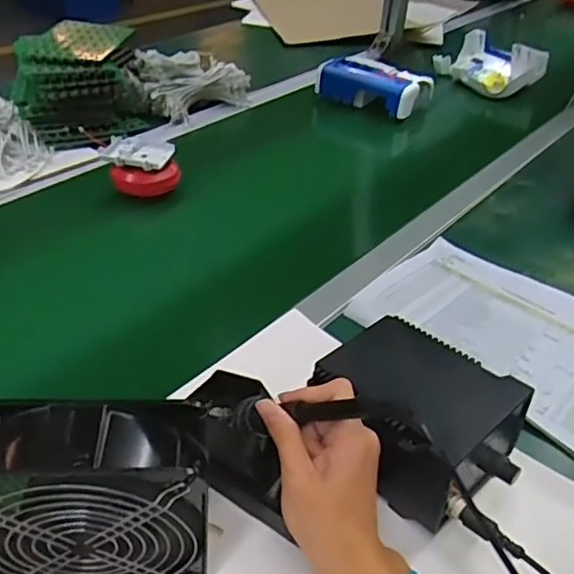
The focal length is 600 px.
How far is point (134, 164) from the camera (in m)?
0.802
